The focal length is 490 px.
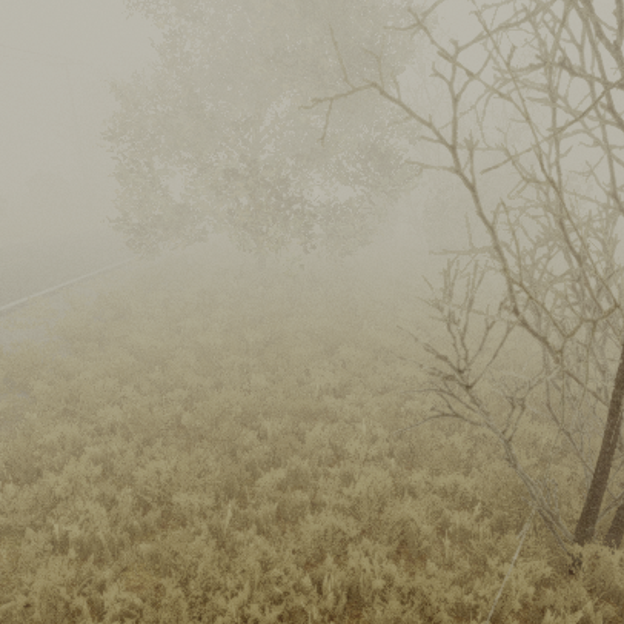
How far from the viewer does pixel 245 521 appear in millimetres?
5858

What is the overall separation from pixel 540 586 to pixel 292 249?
21322 mm

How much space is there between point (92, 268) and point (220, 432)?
594 inches

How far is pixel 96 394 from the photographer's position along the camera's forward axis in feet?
28.0

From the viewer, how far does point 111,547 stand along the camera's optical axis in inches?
206

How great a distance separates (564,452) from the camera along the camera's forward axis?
7.10 meters

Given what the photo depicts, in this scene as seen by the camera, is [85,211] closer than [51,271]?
No

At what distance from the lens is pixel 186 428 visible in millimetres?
7713

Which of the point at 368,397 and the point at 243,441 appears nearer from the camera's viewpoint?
the point at 243,441

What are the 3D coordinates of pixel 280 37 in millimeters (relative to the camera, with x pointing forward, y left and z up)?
(16091, 990, 8395)

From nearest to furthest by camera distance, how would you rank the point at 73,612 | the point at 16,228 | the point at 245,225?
the point at 73,612 → the point at 245,225 → the point at 16,228

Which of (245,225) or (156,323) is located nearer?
(156,323)

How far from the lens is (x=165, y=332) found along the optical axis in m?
12.1

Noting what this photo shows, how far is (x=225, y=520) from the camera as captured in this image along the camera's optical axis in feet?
17.8

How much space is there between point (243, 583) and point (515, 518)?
3.43 metres

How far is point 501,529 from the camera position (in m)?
5.80

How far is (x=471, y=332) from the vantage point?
42.6ft

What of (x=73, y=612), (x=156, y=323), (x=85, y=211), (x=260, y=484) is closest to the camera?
(x=73, y=612)

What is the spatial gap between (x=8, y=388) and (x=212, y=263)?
13923 mm

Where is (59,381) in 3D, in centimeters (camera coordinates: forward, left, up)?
(886, 461, -131)

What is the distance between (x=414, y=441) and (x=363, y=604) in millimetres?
2798

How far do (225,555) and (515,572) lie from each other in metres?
2.87

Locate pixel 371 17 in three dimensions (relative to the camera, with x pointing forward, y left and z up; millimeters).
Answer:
(13982, -1578, 7802)
